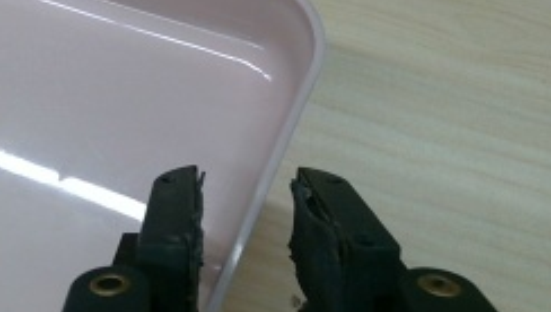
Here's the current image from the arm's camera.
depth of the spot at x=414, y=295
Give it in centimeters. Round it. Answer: The camera is 7 cm from the spot at x=414, y=295.
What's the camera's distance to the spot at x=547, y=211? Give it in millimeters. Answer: About 216 mm from the camera.
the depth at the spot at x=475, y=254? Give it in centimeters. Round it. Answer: The camera is 21 cm from the spot at x=475, y=254.
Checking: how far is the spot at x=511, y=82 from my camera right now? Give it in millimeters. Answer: Depth: 235 mm.
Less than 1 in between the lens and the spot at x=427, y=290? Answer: no
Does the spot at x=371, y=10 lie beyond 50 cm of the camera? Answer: no
